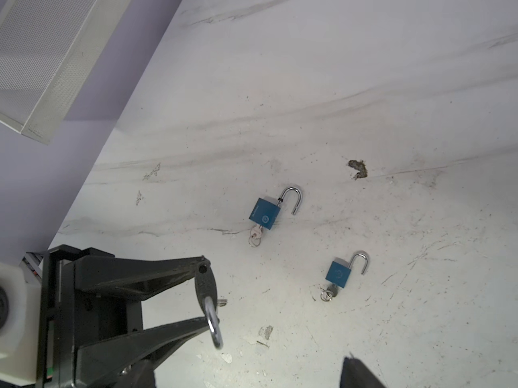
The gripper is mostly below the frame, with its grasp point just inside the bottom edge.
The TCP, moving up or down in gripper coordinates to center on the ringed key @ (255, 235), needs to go 11.7 centimetres down.
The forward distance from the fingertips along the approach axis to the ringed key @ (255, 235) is 29.3 centimetres.
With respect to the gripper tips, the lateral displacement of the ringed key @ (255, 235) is 2.1 centimetres to the right.
